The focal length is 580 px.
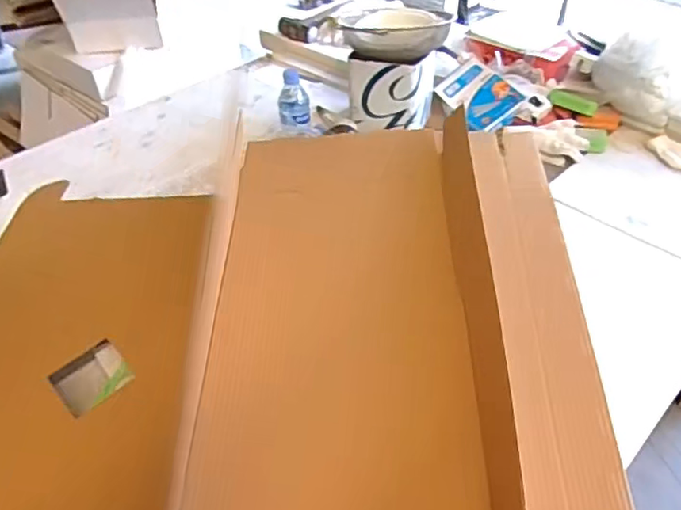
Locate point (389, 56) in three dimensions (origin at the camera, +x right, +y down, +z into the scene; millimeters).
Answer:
(102, -406, 1195)

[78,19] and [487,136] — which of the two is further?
[78,19]

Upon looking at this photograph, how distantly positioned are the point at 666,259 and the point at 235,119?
3.148ft

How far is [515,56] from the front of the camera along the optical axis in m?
1.42

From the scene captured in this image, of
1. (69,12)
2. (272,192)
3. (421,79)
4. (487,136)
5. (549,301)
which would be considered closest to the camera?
(549,301)

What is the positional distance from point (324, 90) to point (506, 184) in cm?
72.7

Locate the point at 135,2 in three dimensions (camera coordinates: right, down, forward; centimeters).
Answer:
(-73.9, -91.4, 217.4)

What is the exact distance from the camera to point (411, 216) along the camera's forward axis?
89.9 centimetres

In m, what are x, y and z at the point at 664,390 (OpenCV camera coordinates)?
(0.439, 0.183, 0.756)

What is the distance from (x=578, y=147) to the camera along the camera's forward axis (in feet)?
4.00

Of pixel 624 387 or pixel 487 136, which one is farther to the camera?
pixel 487 136

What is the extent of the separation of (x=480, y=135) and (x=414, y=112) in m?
0.30

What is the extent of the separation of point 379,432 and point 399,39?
76.6 centimetres

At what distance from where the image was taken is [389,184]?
91.0 centimetres

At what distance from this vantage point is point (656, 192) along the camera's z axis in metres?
1.15

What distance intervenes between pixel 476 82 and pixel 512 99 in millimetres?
89

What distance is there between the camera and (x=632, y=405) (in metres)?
0.75

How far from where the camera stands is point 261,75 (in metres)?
1.50

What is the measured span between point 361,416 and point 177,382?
13.87 inches

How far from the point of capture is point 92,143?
127.8cm

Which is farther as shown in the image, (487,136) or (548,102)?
(548,102)

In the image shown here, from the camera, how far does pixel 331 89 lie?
1453 millimetres

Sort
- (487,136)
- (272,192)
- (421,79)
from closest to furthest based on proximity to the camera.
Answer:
(272,192) → (487,136) → (421,79)
